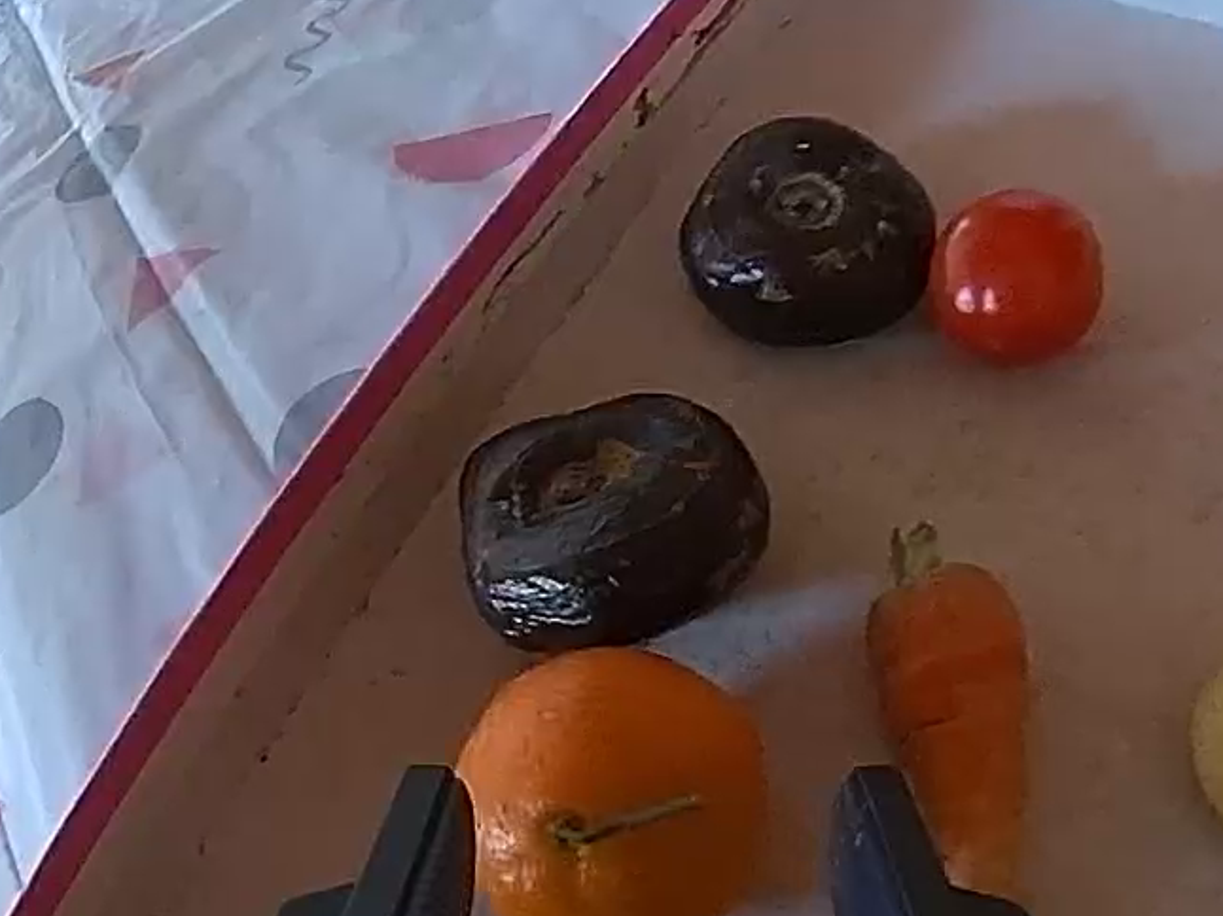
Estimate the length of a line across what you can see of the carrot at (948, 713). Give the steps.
True span ≈ 2.1 cm
Opposite edges: (883, 726), (1031, 697)
Span in the image = √((1031 - 883)² + (726 - 697)²) = 151 px
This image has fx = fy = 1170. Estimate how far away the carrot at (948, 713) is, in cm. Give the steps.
Distance = focal length × true span / span in the image = 1170 × 2.1 / 151 = 16.3 cm
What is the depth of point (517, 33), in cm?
28.4
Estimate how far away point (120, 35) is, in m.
0.347
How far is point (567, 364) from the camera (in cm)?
21.7
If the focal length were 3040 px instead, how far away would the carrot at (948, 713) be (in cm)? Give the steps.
Distance = focal length × true span / span in the image = 3040 × 2.1 / 151 = 42.3 cm
